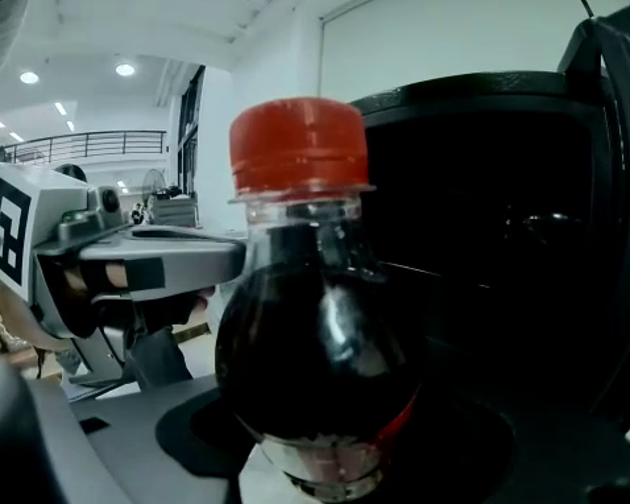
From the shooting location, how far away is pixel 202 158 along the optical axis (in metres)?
2.441

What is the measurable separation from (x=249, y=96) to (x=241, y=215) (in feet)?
3.521

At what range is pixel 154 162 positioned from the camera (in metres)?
4.986

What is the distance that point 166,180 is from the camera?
5.150m

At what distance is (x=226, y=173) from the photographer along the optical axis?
196.6 centimetres

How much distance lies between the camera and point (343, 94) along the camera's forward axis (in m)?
1.096

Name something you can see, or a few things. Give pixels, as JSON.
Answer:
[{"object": "cola bottle", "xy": [314, 331]}]

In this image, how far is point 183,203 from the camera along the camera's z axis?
6.530 feet

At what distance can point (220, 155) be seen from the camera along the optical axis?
2.009 meters

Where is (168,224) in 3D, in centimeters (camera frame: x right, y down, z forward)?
(-153.3, -30.6, 184.9)

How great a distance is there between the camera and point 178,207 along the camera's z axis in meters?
1.945

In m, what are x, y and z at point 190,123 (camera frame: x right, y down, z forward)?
(-2.815, -2.935, 3.781)
